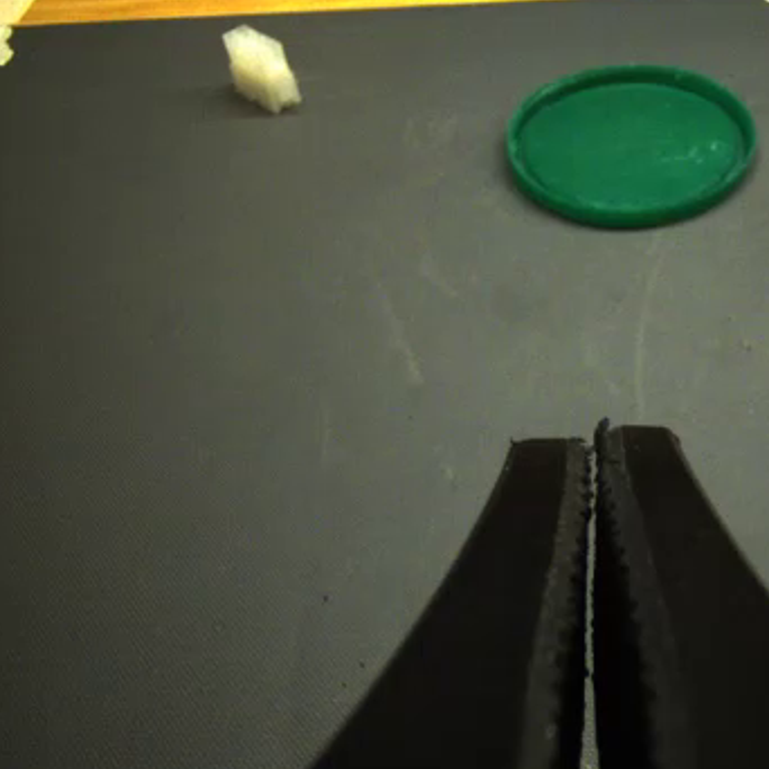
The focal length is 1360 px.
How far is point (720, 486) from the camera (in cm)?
31.4
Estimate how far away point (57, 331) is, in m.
0.367
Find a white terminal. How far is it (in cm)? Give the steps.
Location: (261, 75)
Edges: (241, 25), (277, 113)
Apparent span = sqrt((277 - 241)^2 + (113 - 25)^2) = 95 px
True span: about 3.3 cm
Depth = focal length * true span / apparent span = 1360 * 3.3 / 95 = 47.2 cm
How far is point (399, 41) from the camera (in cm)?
47.2
